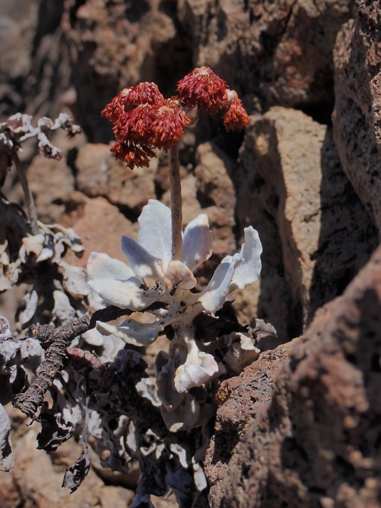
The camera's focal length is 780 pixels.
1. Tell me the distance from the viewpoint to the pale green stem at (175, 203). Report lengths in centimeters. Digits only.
32.4
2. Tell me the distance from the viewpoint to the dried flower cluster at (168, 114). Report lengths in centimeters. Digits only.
30.0
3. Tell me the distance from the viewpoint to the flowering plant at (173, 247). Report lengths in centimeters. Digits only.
33.4
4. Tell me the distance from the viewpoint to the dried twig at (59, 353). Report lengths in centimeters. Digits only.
33.5
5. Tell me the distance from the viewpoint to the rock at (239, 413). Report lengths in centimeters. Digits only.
30.3
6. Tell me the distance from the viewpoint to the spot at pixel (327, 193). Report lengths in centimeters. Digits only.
38.7
